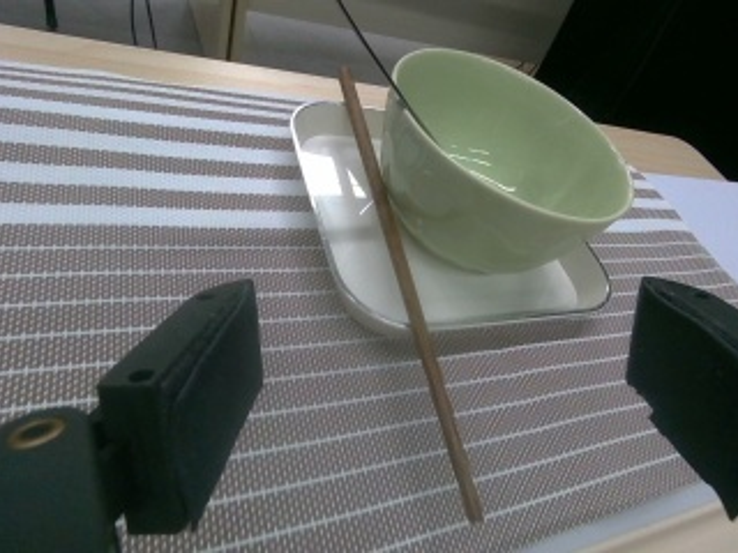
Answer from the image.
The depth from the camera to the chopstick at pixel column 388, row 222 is 221 millimeters.
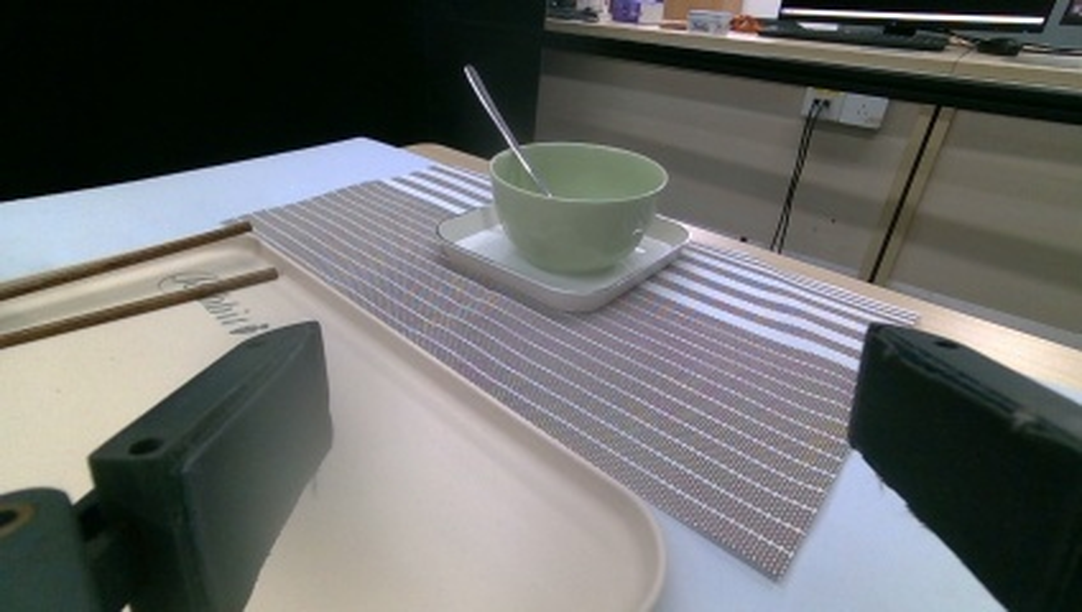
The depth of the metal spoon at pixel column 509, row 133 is 409 millimeters.
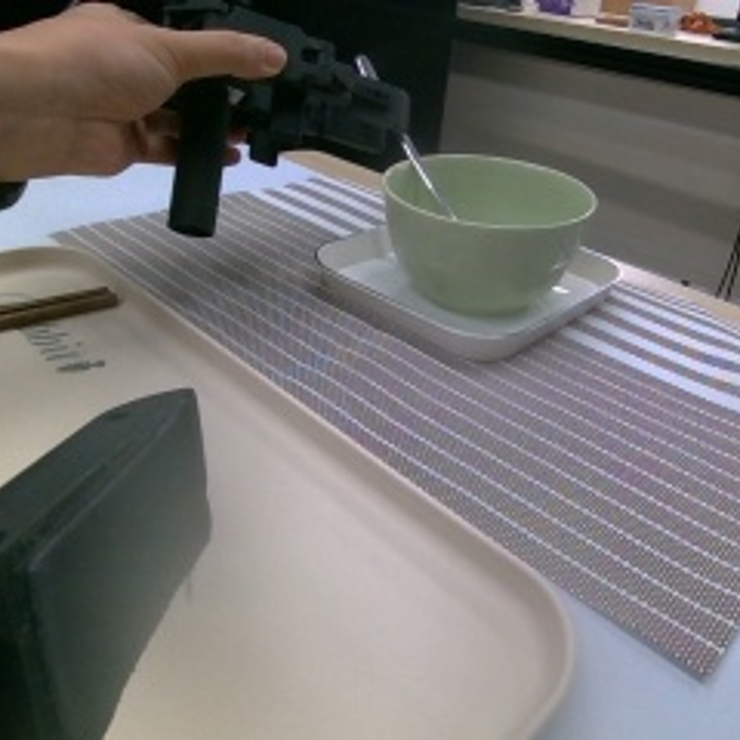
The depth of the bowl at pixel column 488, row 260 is 337 millimeters.
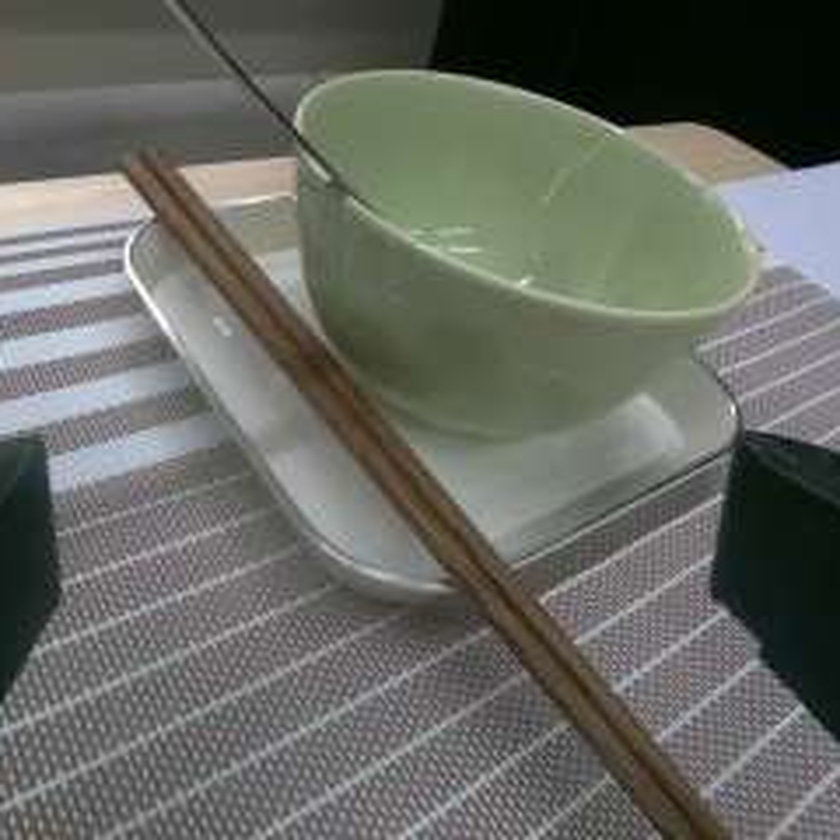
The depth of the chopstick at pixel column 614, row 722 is 139 millimeters.
